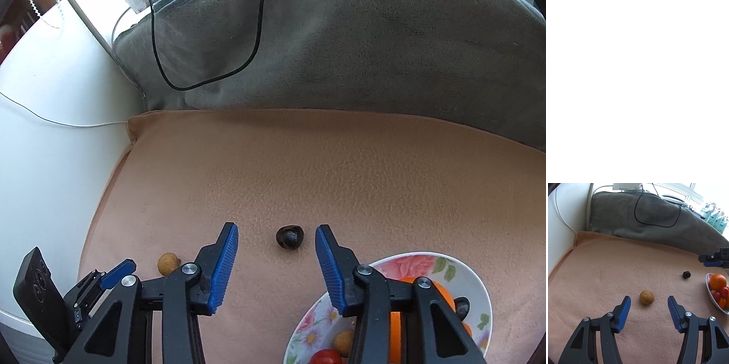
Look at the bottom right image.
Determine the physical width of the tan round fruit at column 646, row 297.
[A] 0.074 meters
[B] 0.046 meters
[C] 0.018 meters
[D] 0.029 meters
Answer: D
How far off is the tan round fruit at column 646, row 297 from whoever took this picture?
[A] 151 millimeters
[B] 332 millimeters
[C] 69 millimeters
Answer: A
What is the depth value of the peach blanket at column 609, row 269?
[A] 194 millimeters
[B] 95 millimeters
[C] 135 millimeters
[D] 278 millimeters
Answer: A
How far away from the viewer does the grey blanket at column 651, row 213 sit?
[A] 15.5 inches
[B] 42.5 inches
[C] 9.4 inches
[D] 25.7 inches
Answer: C
